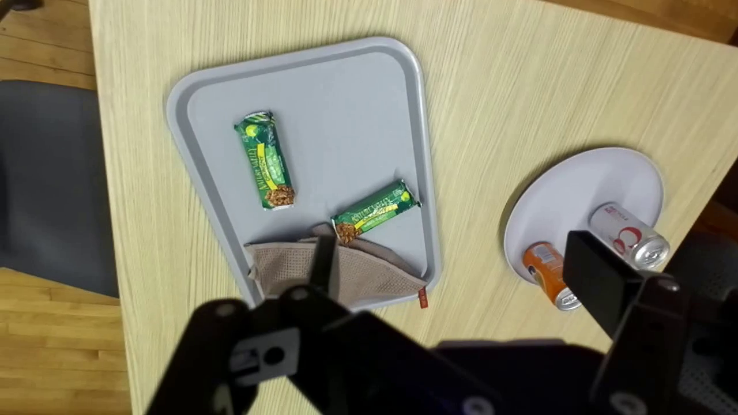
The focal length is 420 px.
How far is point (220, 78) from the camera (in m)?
0.476
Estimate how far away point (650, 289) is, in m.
0.109
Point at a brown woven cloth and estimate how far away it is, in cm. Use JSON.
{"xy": [372, 280], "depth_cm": 64.6}
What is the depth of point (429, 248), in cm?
65.0
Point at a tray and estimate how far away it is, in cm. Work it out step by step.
Pixel: (339, 91)
Edge pixels: (194, 185), (430, 160)
Size in pixels = √((430 − 194)² + (185 − 160)²) = 237 px
Physical size ≈ 30.4 cm
Depth = focal length × physical size ÷ size in pixels = 420 × 30.4 ÷ 237 = 53.9 cm
